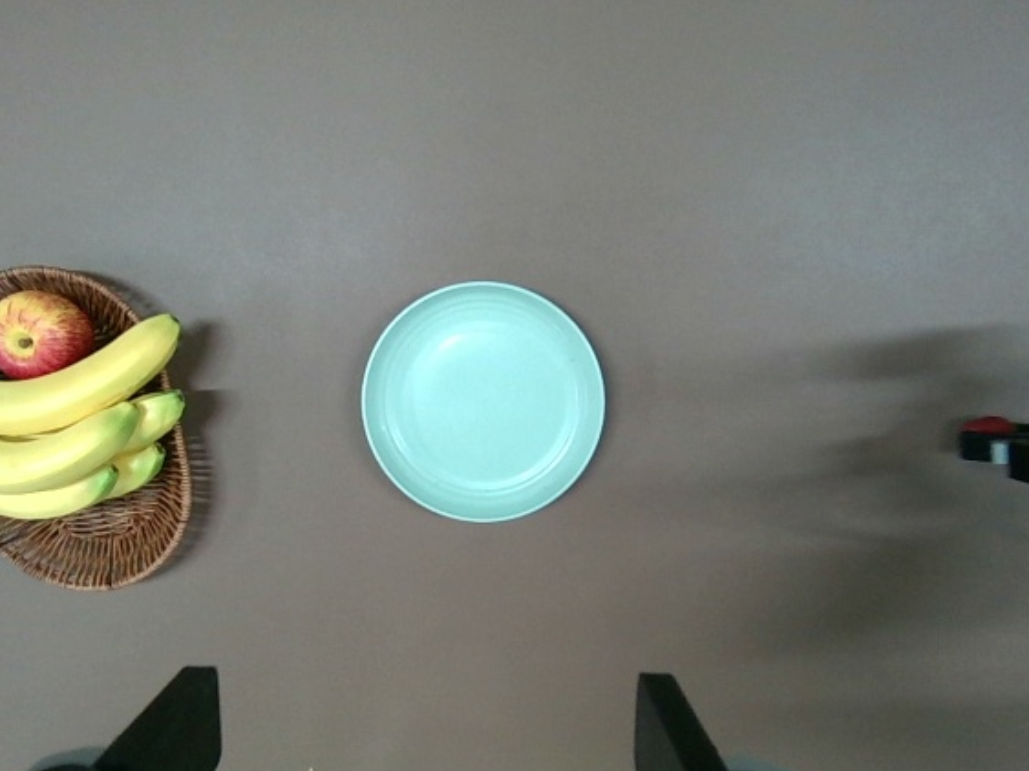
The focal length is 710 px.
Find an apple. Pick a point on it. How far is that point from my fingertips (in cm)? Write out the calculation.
Where the fingertips would meet: pixel (429, 714), depth ~ 16.4 cm
Apple: pixel (35, 333), depth ~ 53.6 cm
Forward = object depth - fingertip depth = 53.6 - 16.4 = 37.2 cm
Right of the fingertips ~ -32.4 cm
Down from the fingertips ~ -14.8 cm
Distance = sqrt(forward**2 + right**2 + down**2) = sqrt(37.2**2 + (-32.4)**2 + (-14.8)**2) = 51.5 cm
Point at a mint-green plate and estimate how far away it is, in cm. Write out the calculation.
Pixel: (481, 382)
Edges: (362, 401), (604, 401)
Size in the image = 604 - 362 = 242 px
Real size ~ 19.8 cm
Distance from the camera = focal length * real size / size in the image = 710 * 19.8 / 242 = 58.1 cm
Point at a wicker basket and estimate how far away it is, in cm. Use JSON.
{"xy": [108, 547], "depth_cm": 63.3}
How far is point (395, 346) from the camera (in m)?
0.584
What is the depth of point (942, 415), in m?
0.588
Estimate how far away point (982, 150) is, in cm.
54.7
